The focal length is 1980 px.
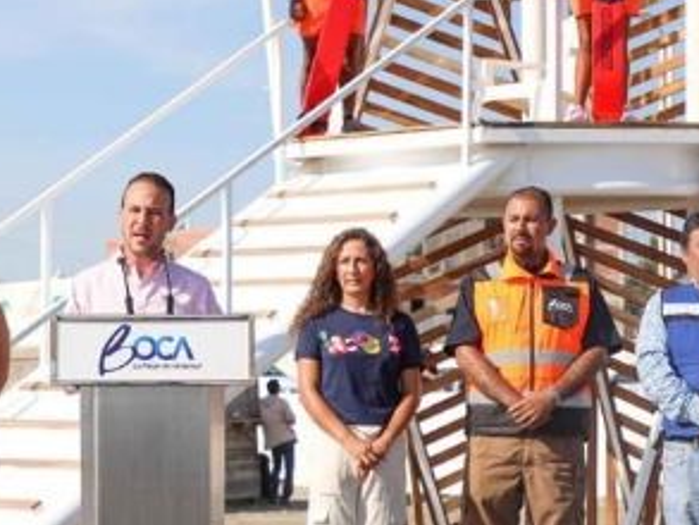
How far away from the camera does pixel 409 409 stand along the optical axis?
6.59m

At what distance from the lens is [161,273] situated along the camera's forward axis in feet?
21.9

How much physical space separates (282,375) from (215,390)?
22.1m

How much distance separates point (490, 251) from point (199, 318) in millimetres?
8148

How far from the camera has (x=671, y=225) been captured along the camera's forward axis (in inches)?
550

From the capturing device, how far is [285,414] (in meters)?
23.4

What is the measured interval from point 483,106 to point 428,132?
1.75 meters

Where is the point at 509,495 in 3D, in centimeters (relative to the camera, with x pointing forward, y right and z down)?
(673, 54, 78)

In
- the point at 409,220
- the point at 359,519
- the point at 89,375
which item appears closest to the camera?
the point at 89,375

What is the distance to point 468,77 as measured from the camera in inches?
428

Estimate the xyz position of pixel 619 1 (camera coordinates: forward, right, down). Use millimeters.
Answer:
(11082, 1465, -1425)

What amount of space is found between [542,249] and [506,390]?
51 cm

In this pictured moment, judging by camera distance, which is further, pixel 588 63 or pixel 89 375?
pixel 588 63

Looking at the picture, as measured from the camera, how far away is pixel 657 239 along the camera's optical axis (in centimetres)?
1439

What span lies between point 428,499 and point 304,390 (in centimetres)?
795

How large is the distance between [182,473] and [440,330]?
27.4 ft

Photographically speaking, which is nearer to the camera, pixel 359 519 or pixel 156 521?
pixel 156 521

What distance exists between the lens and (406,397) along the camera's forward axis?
6.66 m

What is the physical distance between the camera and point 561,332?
6735 mm

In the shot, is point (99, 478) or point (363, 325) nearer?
point (99, 478)

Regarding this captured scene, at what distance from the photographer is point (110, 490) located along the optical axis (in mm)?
5319

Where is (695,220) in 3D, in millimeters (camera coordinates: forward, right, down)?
(6881, 1170, -140)

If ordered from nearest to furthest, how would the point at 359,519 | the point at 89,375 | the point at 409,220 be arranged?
the point at 89,375 < the point at 359,519 < the point at 409,220
